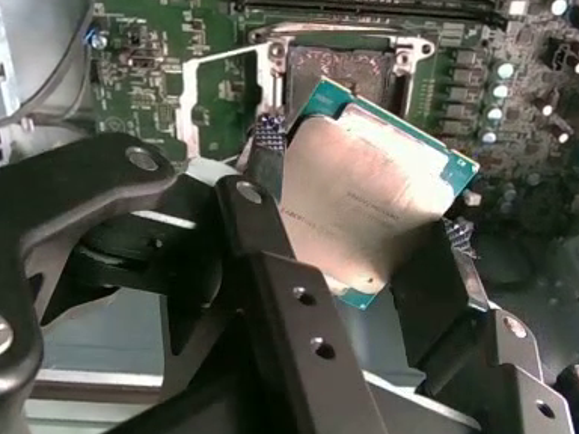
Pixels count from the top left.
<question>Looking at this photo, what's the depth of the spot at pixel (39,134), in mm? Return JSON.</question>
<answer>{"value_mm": 389}</answer>
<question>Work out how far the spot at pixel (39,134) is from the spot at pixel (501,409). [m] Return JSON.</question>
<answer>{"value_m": 0.365}</answer>
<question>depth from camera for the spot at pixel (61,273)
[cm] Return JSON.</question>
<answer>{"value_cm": 9.2}</answer>
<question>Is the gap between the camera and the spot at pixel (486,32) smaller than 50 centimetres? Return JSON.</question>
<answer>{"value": true}</answer>
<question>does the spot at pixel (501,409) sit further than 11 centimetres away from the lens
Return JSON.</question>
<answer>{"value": false}</answer>
